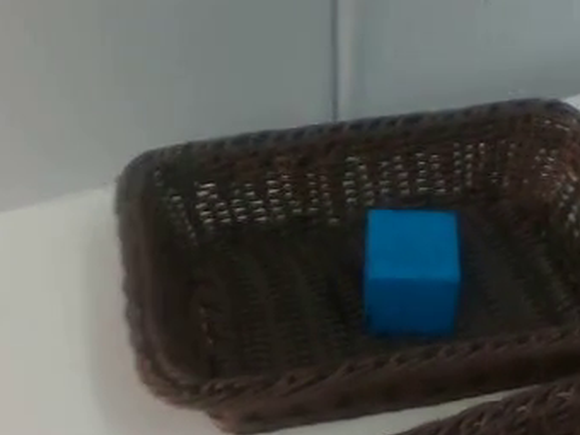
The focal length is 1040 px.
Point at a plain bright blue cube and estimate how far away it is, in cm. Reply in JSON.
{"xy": [411, 253], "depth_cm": 55.8}
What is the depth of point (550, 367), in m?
0.53
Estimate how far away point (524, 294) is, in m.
0.61
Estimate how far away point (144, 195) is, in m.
0.59
